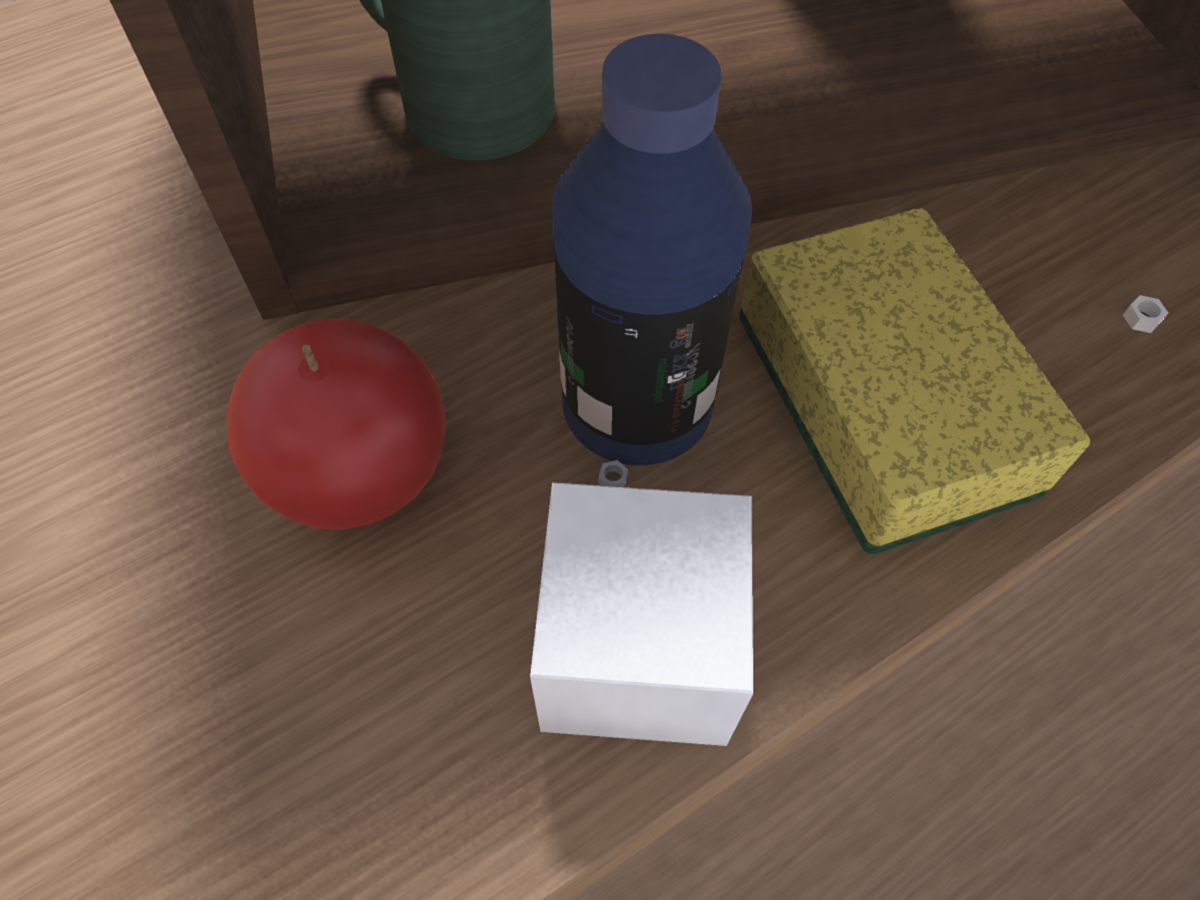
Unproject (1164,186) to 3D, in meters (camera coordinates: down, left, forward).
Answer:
(-0.119, -0.255, 0.425)

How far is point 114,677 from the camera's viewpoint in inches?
12.12

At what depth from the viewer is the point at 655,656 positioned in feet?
0.827

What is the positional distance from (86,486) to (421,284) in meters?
0.147

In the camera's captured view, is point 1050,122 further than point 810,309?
Yes

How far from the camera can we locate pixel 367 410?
289 millimetres

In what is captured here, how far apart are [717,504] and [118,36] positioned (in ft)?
1.339

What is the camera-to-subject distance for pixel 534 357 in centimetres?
37.5

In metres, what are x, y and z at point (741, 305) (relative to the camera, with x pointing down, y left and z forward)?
(-0.060, -0.058, 0.389)

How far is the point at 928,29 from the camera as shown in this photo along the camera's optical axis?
45.9 centimetres

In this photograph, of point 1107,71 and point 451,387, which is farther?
point 1107,71

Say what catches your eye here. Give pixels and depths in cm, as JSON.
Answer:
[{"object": "sponge", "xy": [905, 379], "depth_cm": 32.3}]

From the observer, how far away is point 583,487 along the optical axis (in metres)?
0.278

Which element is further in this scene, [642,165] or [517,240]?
[517,240]

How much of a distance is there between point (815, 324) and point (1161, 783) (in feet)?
2.962

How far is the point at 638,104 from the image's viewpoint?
23.0 centimetres

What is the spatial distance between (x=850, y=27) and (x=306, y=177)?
269 mm

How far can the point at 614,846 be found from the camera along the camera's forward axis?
283mm
